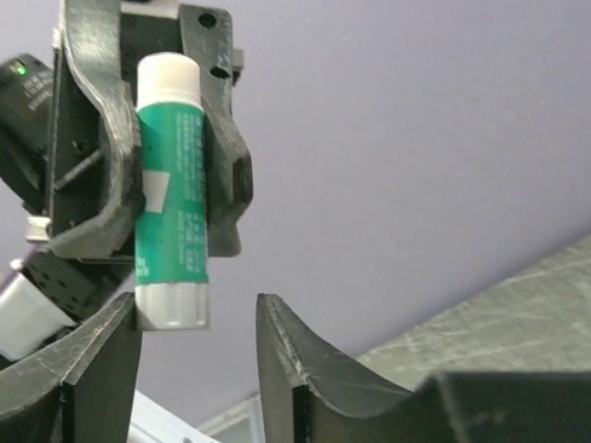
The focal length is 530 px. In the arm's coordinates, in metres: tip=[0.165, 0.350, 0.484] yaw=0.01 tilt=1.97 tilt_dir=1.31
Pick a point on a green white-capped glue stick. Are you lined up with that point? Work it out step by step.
Green white-capped glue stick: at (173, 292)
Going straight down, the gripper lands at: (200, 304)
Gap right in the image ≈ 0.002 m
Gap up in the image ≈ -0.014 m (as if seen from straight overhead; perspective puts the point's pixel above the landing spot)
Image right, in the arm's axes = (cos(yaw), sin(yaw)) = (cos(0.01), sin(0.01)) = (1.000, 0.010)
Image up, in the arm's axes = (-sin(yaw), cos(yaw)) = (-0.010, 1.000)
Move = gap right × image right + gap up × image up = 0.002 × (1.000, 0.010) + (-0.014) × (-0.010, 1.000) = (0.002, -0.014) m
New position = tip + move = (0.165, 0.350) + (0.002, -0.014) = (0.167, 0.336) m
Distance to move = √(0.002² + (-0.014)²) = 0.014 m
Lined up (within 0.02 m)? 0.014 < 0.02, so yes
